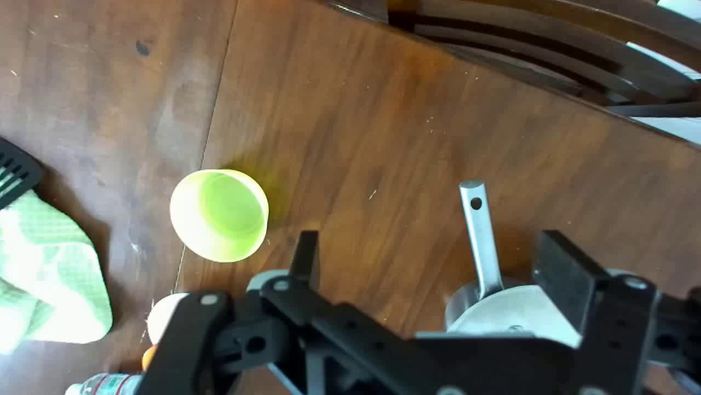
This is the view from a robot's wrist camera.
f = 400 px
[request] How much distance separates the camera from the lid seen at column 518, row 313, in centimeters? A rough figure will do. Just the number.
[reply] 43
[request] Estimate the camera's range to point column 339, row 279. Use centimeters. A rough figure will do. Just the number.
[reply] 54
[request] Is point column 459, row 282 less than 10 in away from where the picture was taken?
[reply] No
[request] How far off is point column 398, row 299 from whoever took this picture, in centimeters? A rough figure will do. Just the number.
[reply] 54
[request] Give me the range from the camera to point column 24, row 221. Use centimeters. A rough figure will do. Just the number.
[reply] 53
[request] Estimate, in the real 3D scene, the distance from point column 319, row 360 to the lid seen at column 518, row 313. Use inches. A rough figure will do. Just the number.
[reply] 15
